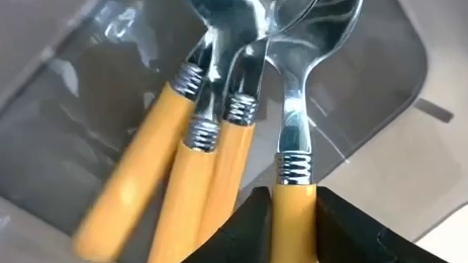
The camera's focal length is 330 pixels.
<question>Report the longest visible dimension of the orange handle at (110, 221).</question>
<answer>Estimated 2.9 inches.</answer>
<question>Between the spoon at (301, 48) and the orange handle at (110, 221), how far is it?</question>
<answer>approx 3.7 inches</answer>
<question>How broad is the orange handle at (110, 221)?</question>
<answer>0.6 inches, roughly.</answer>
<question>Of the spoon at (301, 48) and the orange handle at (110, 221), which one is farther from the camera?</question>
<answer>That's the orange handle.</answer>
